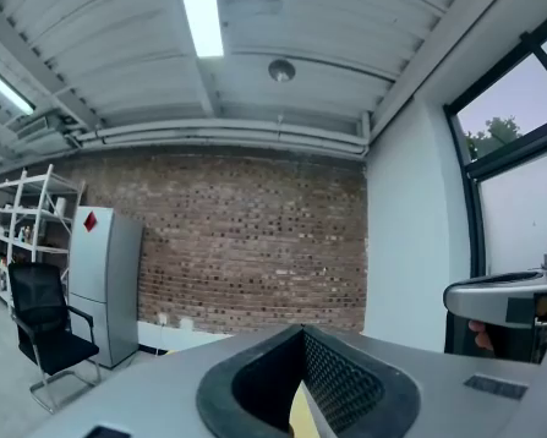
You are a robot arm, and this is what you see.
### What's the depth to point x=154, y=246? Give it in m. Round it.
around 1.9 m

### Work out how far point x=320, y=275 is from the camera's viewpoint. Give it in m. Round it.
around 1.9 m

### What distance is point x=257, y=305 from the camera at? Give it in m. Round it.
around 1.8 m

